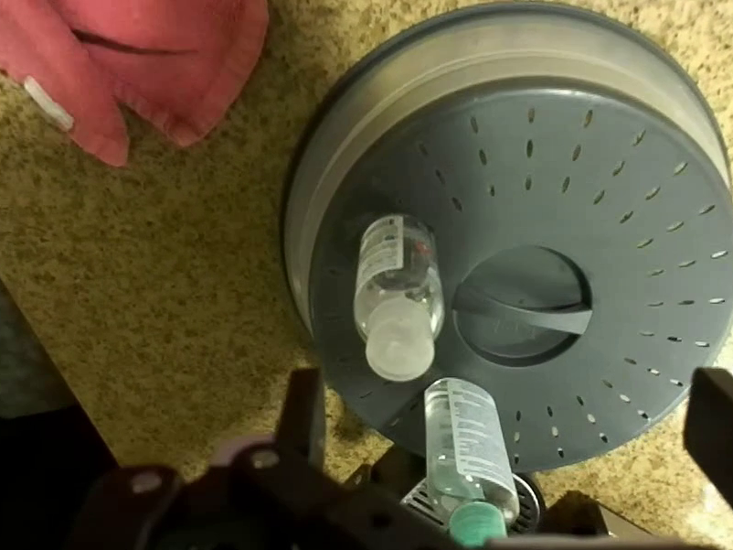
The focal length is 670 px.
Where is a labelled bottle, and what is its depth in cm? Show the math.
Location: (399, 285)
Edges: (355, 297), (441, 297)
Apparent size = 441 − 355 = 86 px
Actual size ≈ 3.2 cm
Distance from the camera = focal length × actual size ÷ apparent size = 670 × 3.2 ÷ 86 = 24.9 cm
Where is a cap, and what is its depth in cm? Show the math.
Location: (399, 344)
Edges: (400, 297), (400, 381)
Apparent size = 381 − 297 = 84 px
Actual size ≈ 2.9 cm
Distance from the camera = focal length × actual size ÷ apparent size = 670 × 2.9 ÷ 84 = 23.1 cm
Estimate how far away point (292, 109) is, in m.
0.37
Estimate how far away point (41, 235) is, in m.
0.40
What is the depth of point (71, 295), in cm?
42.1
